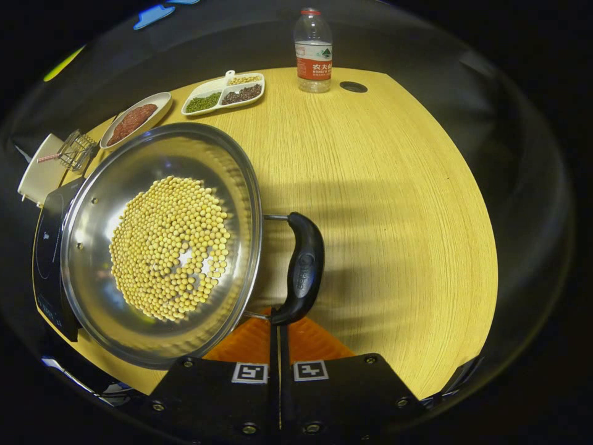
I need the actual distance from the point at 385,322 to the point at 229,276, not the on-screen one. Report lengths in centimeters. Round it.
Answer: I'd say 16 cm.
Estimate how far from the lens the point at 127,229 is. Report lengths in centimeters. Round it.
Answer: I'd say 19 cm.
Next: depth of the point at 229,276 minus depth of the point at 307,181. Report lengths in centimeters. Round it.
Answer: Estimated -4 cm.
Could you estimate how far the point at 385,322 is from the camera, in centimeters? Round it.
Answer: The depth is 15 cm.
